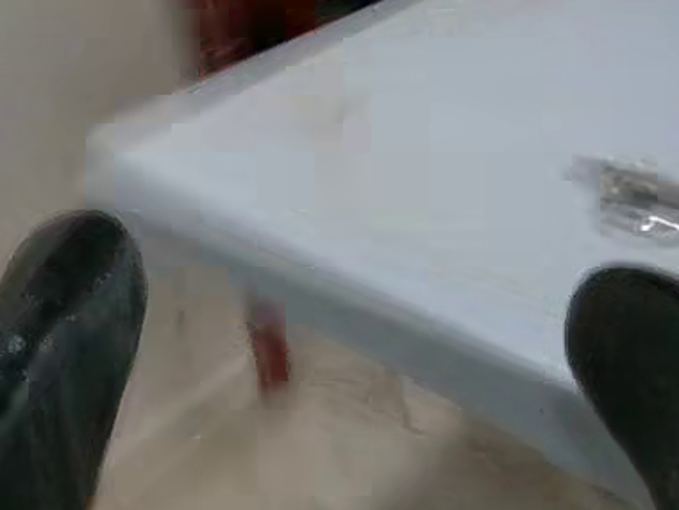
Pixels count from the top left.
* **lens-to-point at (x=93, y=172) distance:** 431 millimetres
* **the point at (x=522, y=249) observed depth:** 319 millimetres
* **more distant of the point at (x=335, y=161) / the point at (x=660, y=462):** the point at (x=335, y=161)
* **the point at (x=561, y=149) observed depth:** 386 millimetres
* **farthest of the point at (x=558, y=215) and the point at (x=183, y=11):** the point at (x=183, y=11)
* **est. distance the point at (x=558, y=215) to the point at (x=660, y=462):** 264 millimetres
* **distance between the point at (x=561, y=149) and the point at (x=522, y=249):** 93 millimetres
